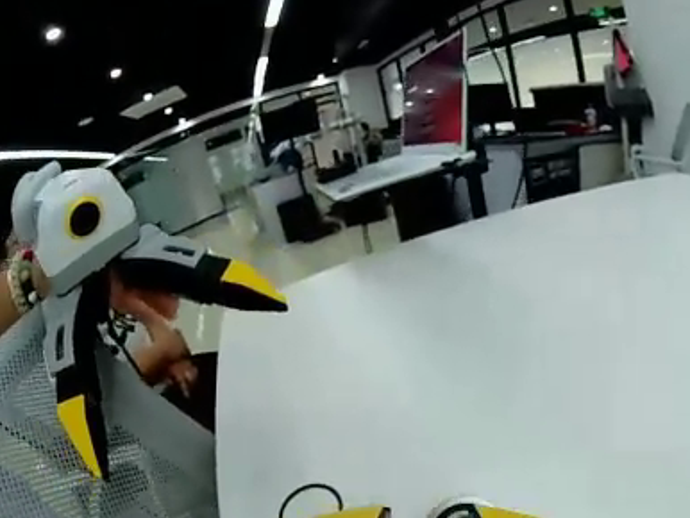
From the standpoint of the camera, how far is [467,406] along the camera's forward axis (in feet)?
0.770

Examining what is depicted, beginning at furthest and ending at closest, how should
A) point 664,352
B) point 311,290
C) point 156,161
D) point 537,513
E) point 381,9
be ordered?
point 156,161 → point 381,9 → point 311,290 → point 664,352 → point 537,513

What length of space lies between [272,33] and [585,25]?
9.679 feet

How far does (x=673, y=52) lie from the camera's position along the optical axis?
114.1 cm

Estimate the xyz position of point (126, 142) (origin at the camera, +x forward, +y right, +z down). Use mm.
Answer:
(4405, -3053, -1668)

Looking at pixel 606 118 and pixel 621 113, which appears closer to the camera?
pixel 621 113

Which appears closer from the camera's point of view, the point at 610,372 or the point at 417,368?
the point at 610,372

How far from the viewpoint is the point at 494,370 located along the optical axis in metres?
0.259

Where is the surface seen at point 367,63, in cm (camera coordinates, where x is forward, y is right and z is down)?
(457.2, 16.2, -260.6)

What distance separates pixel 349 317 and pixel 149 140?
520.2 centimetres

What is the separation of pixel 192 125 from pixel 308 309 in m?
4.983

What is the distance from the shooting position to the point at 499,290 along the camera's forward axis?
368 millimetres

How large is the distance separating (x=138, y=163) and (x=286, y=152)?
2.688 metres

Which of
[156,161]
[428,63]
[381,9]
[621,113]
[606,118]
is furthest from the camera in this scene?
[156,161]

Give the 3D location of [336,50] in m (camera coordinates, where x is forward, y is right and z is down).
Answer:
(4.282, -0.235, -2.622)

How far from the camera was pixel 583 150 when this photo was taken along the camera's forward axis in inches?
67.39

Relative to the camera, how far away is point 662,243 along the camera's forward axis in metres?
0.352

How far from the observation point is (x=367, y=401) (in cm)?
27.4

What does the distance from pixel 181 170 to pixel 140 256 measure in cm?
499.8

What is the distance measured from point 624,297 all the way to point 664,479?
20.4cm

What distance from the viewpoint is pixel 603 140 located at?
1675 millimetres

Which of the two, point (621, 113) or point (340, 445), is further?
point (621, 113)

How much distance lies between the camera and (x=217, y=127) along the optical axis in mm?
4665
